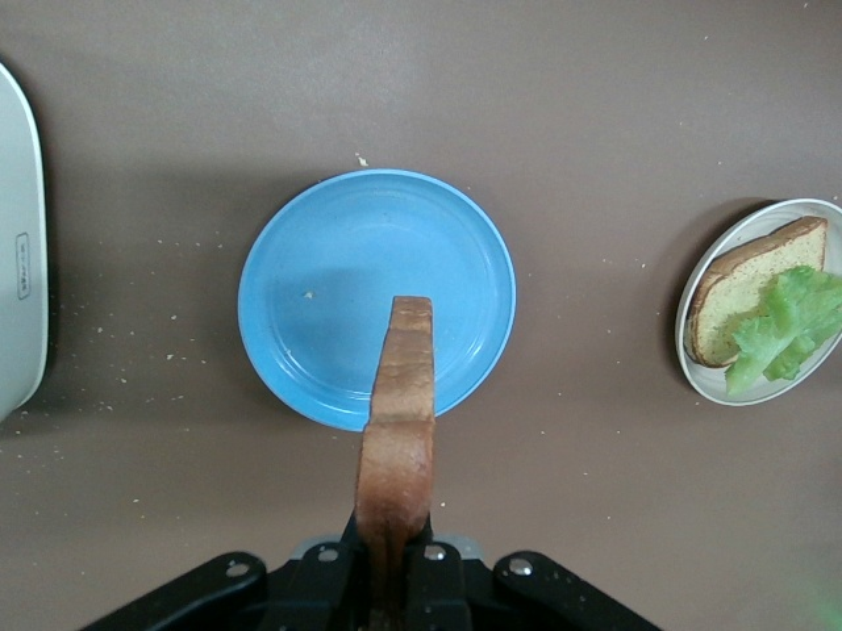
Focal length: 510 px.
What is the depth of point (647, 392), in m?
0.49
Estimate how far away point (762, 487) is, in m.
0.58
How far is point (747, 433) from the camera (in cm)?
54.2
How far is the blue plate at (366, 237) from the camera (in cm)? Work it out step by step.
Actual span: about 19.6 cm
Edge pixels: (239, 325), (513, 269)
Span in the image = sqrt((513 - 239)^2 + (325 - 269)^2) = 280 px
Distance = focal length * actual span / span in the image = 510 * 19.6 / 280 = 35.7 cm
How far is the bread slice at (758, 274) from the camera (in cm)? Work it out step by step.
Actual span: about 15.5 cm
Edge pixels: (687, 349), (813, 217)
Span in the image = sqrt((813 - 687)^2 + (349 - 217)^2) = 182 px
Distance = focal length * actual span / span in the image = 510 * 15.5 / 182 = 43.4 cm
